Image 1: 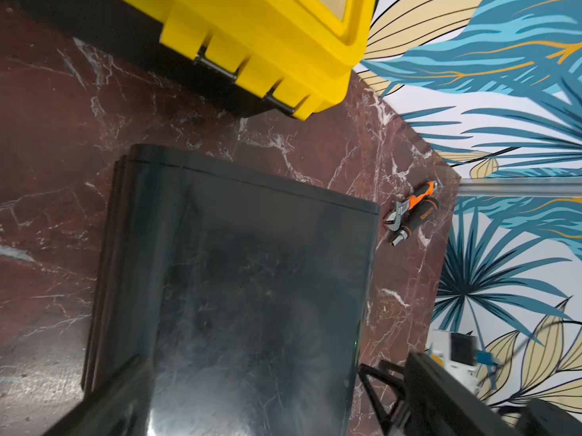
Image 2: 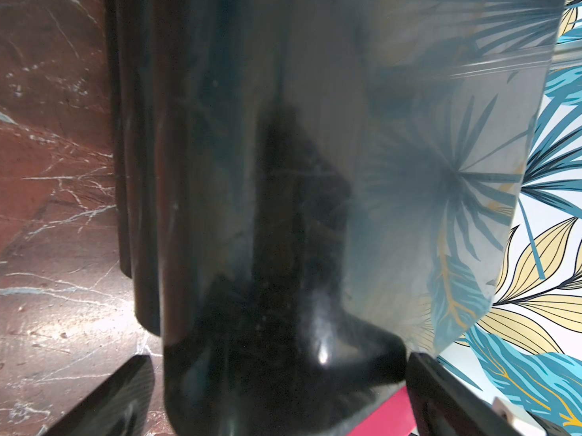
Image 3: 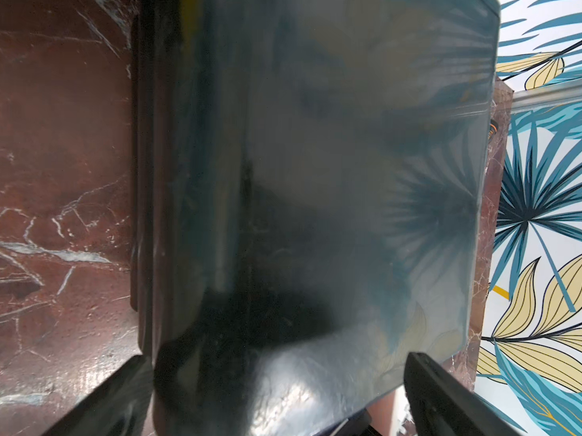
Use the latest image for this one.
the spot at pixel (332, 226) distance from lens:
11.3 centimetres
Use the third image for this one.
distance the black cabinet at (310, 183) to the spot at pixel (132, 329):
21.6 centimetres
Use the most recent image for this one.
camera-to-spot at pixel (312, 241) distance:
10.7 centimetres
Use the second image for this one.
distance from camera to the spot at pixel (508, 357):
64.7 centimetres
